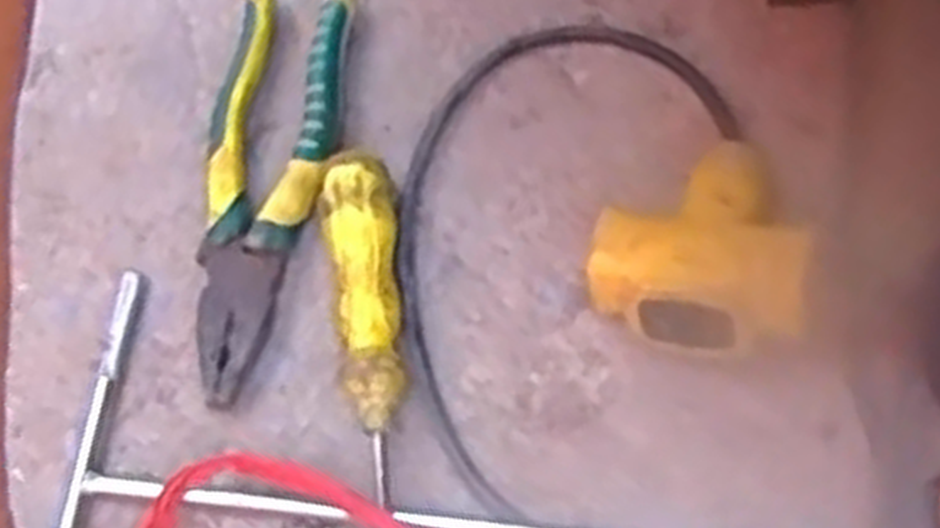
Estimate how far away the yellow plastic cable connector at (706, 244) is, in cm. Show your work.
Endpoints: (588, 246), (812, 246)
Real size ≈ 8.8 cm
Size in pixels = 812 − 588 = 224 px
Focal length ≈ 1300 px
Depth = focal length × real size / size in pixels = 1300 × 8.8 / 224 = 51.1 cm
